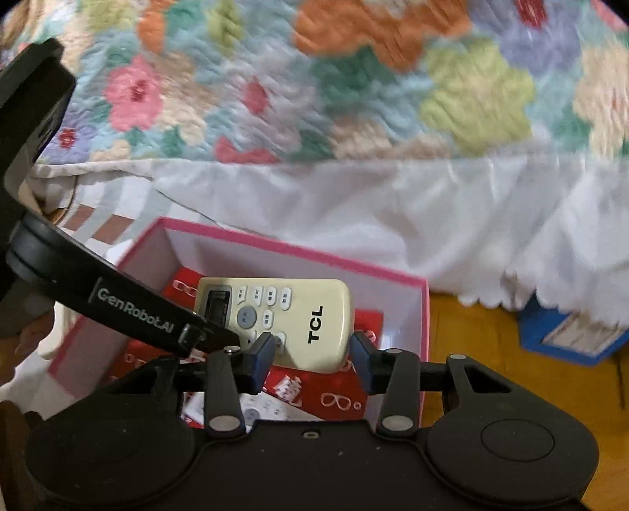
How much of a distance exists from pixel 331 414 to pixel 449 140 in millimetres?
283

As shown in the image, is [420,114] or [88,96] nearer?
[420,114]

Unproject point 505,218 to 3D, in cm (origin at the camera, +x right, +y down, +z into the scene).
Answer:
(21.9, -6.1, 27.0)

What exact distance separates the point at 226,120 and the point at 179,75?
0.351 ft

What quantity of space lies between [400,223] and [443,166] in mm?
84

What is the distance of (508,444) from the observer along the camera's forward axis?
42 mm

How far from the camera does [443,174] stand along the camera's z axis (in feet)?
0.886

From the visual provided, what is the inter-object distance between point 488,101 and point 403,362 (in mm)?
266

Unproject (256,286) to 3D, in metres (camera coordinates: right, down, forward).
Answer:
(-0.033, 0.009, 0.174)

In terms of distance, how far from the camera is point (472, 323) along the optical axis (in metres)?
0.342

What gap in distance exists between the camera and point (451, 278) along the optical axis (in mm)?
322

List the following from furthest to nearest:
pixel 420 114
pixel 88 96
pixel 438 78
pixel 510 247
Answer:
pixel 88 96, pixel 510 247, pixel 420 114, pixel 438 78

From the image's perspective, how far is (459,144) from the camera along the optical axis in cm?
24.4

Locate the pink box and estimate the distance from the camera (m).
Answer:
(299, 250), 0.267 m

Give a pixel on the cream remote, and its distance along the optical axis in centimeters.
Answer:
(311, 318), 15.2 centimeters

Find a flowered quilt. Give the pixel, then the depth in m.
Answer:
(315, 87), 0.229 m

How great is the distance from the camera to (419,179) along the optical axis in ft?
0.927

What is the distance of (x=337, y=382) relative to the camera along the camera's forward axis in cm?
25.5

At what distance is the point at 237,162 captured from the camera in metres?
0.357

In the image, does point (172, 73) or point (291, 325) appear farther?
point (172, 73)
